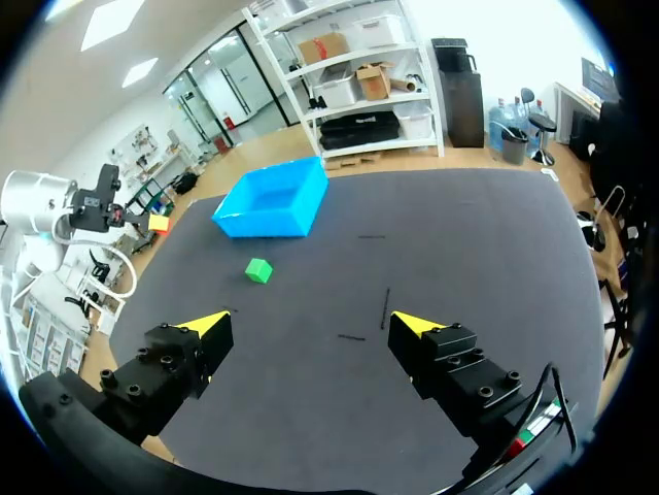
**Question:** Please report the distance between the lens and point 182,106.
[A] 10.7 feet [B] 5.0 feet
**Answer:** [A]

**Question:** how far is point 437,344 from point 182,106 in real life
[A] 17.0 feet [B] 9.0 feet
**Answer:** [A]

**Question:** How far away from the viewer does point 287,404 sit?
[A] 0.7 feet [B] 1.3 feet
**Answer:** [A]

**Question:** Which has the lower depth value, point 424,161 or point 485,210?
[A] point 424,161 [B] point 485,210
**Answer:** [B]

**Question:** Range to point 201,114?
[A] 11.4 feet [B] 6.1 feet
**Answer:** [A]

